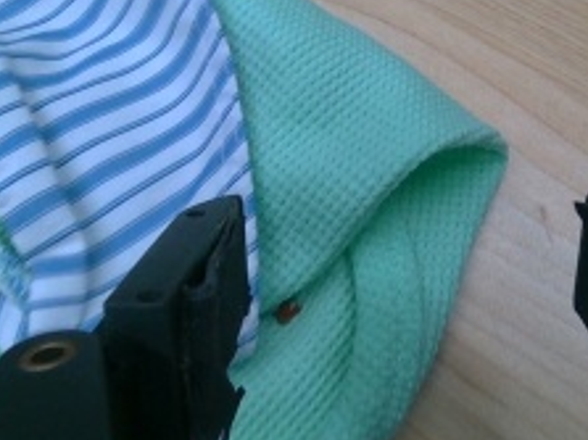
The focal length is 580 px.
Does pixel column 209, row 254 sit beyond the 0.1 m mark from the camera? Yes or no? no
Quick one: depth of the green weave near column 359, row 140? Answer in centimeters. approximately 13.5 cm
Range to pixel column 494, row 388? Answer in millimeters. approximately 131 mm
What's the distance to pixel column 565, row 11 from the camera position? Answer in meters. approximately 0.167 m
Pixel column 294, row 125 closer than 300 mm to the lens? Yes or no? yes
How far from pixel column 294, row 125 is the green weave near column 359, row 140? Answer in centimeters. approximately 1.7 cm
